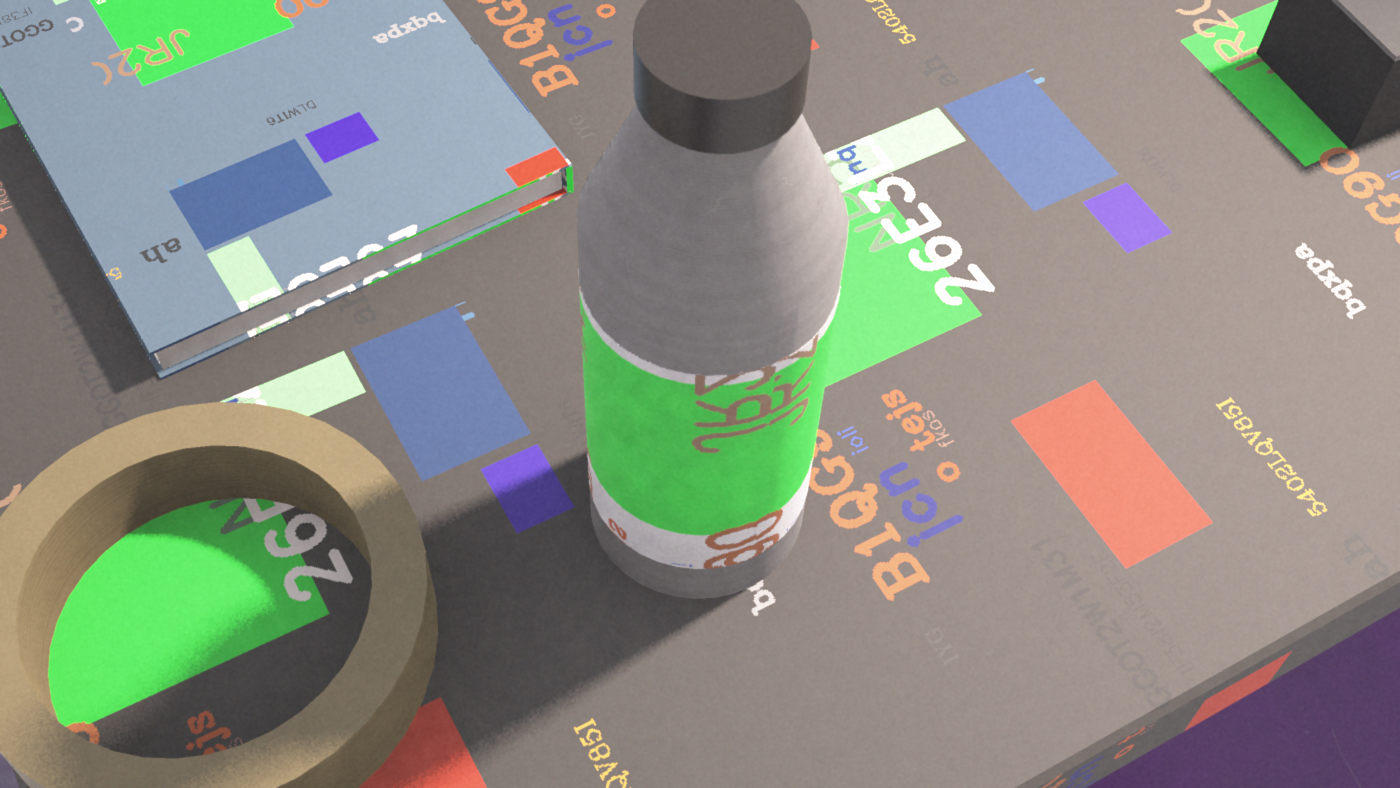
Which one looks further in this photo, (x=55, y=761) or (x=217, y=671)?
(x=217, y=671)

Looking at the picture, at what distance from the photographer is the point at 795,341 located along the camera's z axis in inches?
12.42

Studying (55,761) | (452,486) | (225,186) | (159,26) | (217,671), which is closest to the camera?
(55,761)

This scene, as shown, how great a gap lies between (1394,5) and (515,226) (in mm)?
250

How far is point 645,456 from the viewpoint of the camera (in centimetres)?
34.5

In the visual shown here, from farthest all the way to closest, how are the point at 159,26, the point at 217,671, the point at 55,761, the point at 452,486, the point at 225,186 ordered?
the point at 159,26, the point at 225,186, the point at 452,486, the point at 217,671, the point at 55,761

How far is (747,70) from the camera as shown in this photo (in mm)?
273

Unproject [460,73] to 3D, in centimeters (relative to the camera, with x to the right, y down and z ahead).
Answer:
(-6.7, -9.0, 46.8)

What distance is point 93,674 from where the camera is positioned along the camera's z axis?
0.376m

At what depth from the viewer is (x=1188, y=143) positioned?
1.568 feet

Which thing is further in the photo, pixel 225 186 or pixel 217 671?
pixel 225 186

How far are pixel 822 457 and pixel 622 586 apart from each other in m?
0.061

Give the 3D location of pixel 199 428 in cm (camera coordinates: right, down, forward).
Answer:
(-11.6, 0.8, 38.6)

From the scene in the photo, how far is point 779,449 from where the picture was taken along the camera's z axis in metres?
0.347

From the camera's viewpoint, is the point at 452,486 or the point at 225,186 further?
the point at 225,186

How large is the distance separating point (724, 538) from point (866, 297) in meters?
0.102

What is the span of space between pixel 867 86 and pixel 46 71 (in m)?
0.233

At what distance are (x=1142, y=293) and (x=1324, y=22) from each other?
0.098 metres

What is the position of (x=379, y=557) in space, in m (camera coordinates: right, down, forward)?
(-0.071, 0.036, 0.368)

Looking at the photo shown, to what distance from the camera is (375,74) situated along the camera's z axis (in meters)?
0.467

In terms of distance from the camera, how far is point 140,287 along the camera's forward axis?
0.423 metres

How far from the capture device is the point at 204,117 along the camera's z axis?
0.456m

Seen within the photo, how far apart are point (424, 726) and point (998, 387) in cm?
16.8
